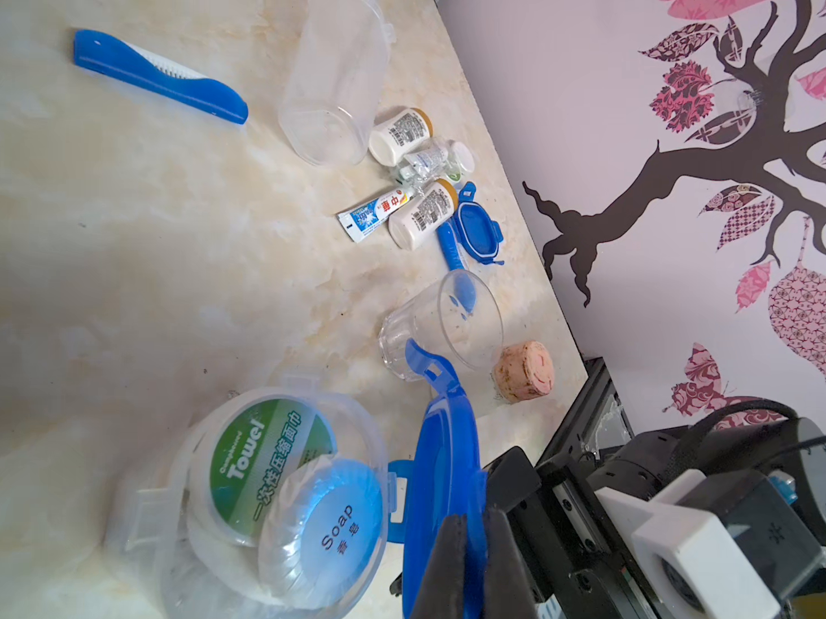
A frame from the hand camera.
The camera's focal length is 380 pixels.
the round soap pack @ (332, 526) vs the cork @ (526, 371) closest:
The round soap pack
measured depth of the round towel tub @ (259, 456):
123 mm
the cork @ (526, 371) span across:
57 mm
